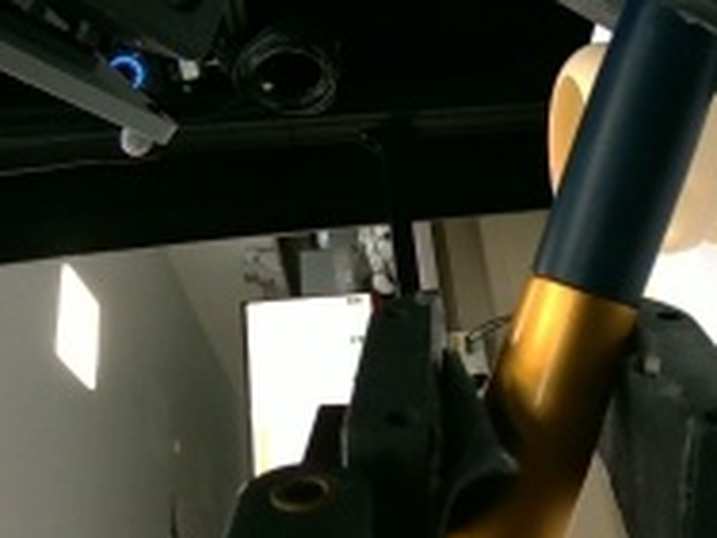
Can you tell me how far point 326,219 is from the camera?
1.329 metres

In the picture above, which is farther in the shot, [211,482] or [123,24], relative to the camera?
[211,482]

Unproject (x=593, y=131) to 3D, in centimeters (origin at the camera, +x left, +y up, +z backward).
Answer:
(-2.5, 1.5, -8.6)

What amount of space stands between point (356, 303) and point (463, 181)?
50.7cm

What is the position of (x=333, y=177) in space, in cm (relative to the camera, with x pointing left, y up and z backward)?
(3.4, 14.4, -134.2)

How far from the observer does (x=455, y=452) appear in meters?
0.086

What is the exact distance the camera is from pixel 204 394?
3.788 m

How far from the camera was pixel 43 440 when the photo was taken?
9.100 feet

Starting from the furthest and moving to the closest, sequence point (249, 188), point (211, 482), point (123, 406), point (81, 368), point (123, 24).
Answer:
point (211, 482), point (123, 406), point (81, 368), point (249, 188), point (123, 24)

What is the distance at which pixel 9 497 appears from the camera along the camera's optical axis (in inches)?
100.83

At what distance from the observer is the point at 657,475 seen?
80 millimetres

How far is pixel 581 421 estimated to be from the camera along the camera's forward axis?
0.090m

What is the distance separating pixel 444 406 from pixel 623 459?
22mm

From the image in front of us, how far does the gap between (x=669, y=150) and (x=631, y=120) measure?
0.045 ft

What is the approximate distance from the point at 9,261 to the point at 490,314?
0.844 meters

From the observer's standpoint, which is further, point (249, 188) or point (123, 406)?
point (123, 406)

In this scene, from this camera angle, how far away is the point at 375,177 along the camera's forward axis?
134.6cm

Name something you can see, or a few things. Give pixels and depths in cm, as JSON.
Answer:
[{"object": "gold ferrule", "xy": [547, 402], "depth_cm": 9.0}]
